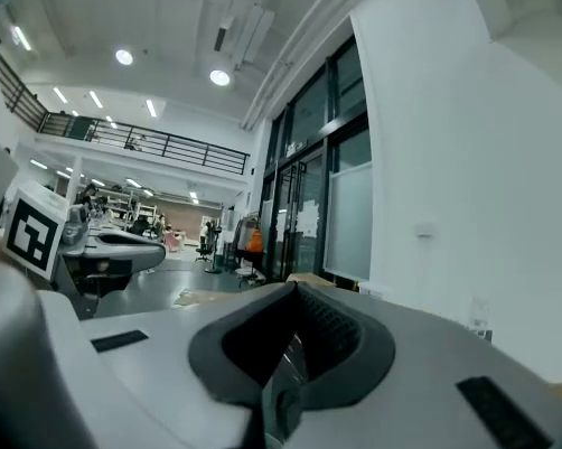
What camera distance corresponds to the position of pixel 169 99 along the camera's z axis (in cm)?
363.3

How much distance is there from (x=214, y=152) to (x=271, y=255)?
3.644 meters

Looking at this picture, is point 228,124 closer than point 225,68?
No

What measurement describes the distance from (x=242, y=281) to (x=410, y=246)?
317.9 cm

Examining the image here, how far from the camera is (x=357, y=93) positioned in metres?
1.724

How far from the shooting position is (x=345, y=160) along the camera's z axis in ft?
6.372

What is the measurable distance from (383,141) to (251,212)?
3.676 metres

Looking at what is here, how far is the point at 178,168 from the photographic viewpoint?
14.023ft

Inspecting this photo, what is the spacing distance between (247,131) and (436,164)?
583.7 centimetres

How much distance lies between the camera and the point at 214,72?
3.083m

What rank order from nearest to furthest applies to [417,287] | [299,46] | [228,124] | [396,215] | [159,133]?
[417,287], [396,215], [299,46], [159,133], [228,124]

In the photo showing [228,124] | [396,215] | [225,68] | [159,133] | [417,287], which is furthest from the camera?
[228,124]

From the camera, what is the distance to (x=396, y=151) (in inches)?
37.08

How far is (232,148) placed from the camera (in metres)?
5.070

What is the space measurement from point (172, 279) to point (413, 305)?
357.6 cm

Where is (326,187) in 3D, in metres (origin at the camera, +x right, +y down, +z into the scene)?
(0.583, -0.472, 2.068)

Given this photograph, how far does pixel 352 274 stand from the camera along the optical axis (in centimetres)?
167.6

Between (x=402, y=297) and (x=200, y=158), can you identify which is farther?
(x=200, y=158)

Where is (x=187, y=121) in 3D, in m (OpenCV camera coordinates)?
(-3.016, -3.107, 4.355)

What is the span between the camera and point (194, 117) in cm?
443.8

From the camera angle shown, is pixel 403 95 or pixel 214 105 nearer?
pixel 403 95

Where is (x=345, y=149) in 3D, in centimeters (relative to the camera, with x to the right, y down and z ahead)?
(83.5, -97.0, 194.3)

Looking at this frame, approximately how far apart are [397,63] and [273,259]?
3518 mm
